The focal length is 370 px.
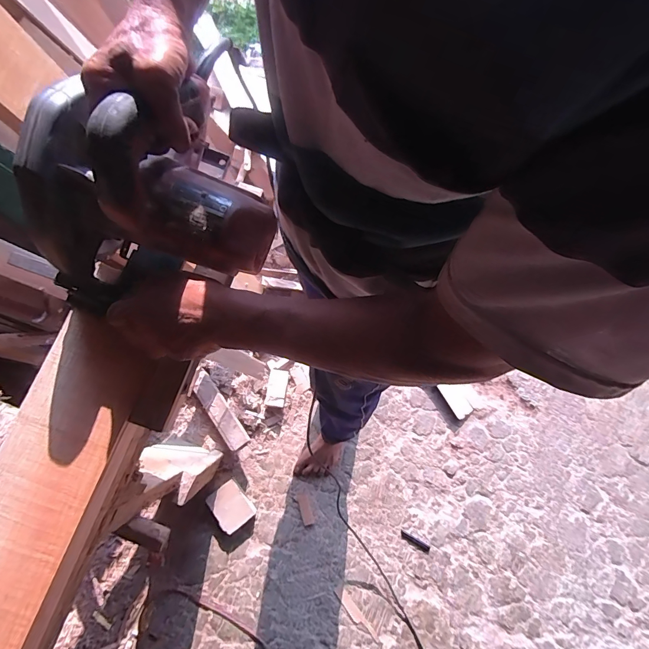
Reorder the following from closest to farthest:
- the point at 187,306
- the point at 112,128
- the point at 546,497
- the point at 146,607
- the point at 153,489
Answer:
1. the point at 112,128
2. the point at 187,306
3. the point at 153,489
4. the point at 146,607
5. the point at 546,497

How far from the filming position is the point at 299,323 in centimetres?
34.7

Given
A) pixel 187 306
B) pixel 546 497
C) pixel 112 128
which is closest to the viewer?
pixel 112 128

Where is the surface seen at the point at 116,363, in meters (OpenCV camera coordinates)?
(-0.246, 0.046, 0.444)

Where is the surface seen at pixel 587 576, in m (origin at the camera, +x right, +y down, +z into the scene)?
(0.770, 0.739, 1.098)

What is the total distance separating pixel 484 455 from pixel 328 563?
57.7cm

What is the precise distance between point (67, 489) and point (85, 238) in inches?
10.88

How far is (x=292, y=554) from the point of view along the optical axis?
1.106 m

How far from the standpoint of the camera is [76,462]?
420mm

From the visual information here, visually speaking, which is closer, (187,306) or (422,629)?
(187,306)

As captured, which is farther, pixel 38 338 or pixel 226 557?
pixel 226 557

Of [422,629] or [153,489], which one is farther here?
[422,629]

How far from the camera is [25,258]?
452mm

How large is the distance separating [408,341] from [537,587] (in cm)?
123.2

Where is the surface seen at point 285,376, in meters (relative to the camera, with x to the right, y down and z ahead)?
(-0.124, 0.165, 1.185)

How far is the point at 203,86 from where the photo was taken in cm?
39.1

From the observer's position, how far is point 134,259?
0.461 m

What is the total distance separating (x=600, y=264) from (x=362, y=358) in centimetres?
18.7

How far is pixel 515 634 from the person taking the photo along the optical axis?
1062 mm

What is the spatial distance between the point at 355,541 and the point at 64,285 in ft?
3.446

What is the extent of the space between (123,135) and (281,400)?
36.43 inches

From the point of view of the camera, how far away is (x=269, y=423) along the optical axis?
1179 millimetres

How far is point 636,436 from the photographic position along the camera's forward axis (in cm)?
119.9
